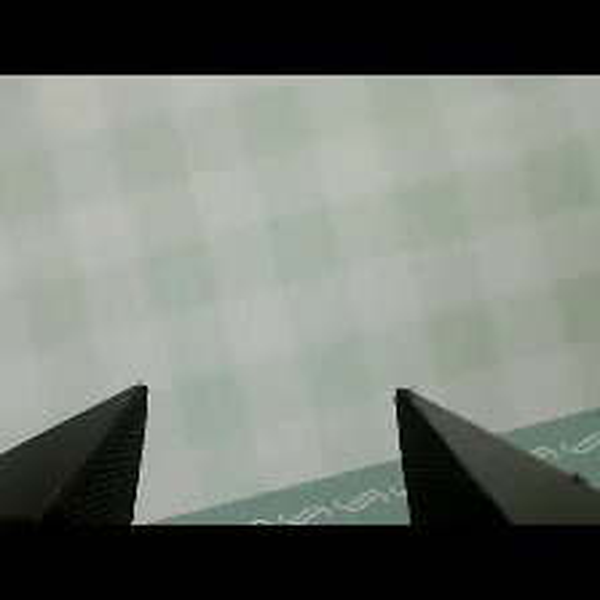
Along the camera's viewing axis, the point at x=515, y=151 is 37.0cm out.
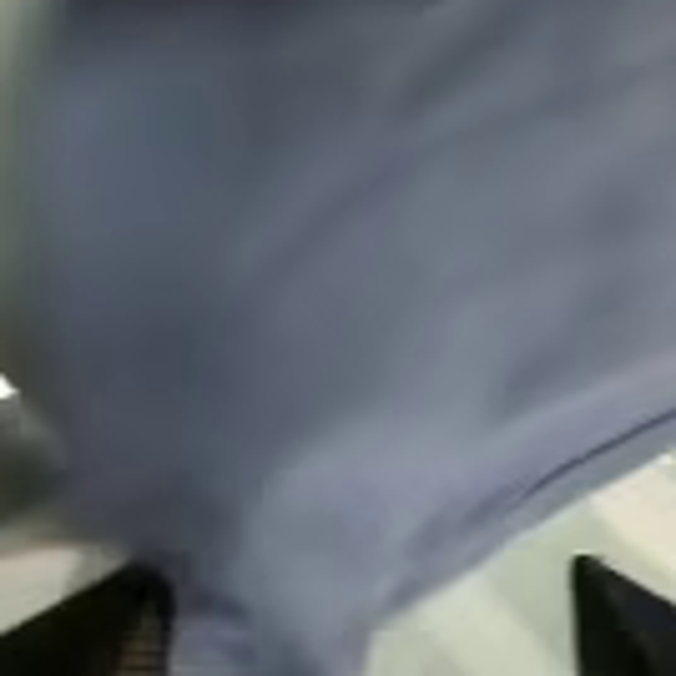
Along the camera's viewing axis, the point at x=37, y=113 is 11.8cm out.
